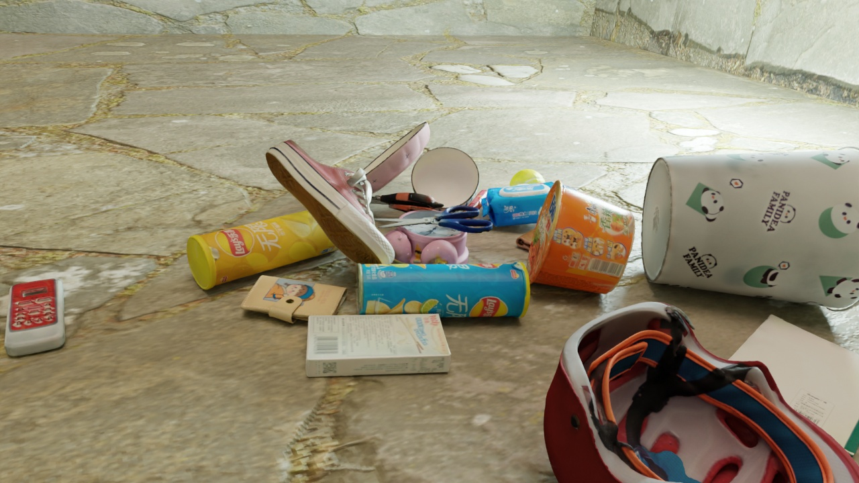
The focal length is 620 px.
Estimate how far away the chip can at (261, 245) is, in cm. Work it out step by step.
Edge pixels: (189, 266), (319, 226)
Real span across the view ≈ 18.7 cm
Span in pixels = √((319 - 189)² + (266 - 226)²) = 136 px
Depth = focal length · real span / span in pixels = 620 · 18.7 / 136 = 85.2 cm
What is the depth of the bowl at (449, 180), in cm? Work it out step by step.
Edge pixels: (411, 177), (479, 177)
Real span across the view ≈ 11.9 cm
Span in pixels = 479 - 411 = 68 px
Depth = focal length · real span / span in pixels = 620 · 11.9 / 68 = 108.5 cm
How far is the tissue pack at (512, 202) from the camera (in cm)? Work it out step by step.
Edge pixels: (480, 201), (547, 194)
Real span across the view ≈ 11.4 cm
Span in pixels = √((547 - 480)² + (201 - 194)²) = 67 px
Depth = focal length · real span / span in pixels = 620 · 11.4 / 67 = 105.5 cm
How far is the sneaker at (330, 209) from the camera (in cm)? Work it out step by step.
Edge pixels: (285, 142), (391, 263)
Real span across the view ≈ 21.8 cm
Span in pixels = √((391 - 285)² + (263 - 142)²) = 161 px
Depth = focal length · real span / span in pixels = 620 · 21.8 / 161 = 84.0 cm
